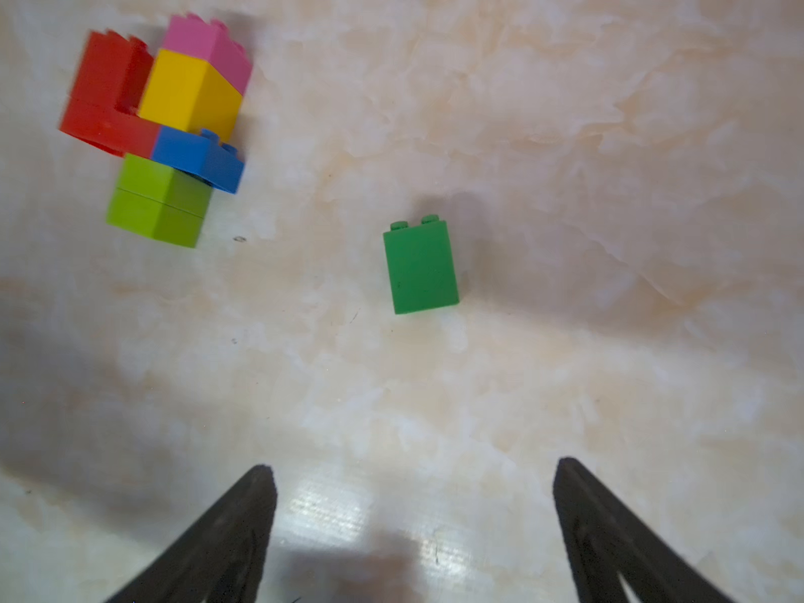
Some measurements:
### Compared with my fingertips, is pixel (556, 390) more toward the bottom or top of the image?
Pixel (556, 390) is nearer the top of the image than the fingertips.

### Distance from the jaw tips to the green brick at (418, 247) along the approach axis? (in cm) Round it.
Looks like 9 centimetres.

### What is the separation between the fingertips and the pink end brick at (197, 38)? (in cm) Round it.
24 centimetres, roughly.

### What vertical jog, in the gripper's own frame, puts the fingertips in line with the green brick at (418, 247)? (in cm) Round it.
The gripper's vertical error to the green brick at (418, 247), expressed in its own frame, is 3 centimetres up.

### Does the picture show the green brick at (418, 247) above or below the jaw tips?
In the picture, the green brick at (418, 247) is above the jaw tips.

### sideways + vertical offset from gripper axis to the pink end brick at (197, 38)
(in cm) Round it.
The gripper should go 12 centimetres left and 12 centimetres up.

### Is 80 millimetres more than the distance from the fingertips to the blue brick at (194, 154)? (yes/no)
No

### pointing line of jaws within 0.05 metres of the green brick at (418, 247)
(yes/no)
Yes

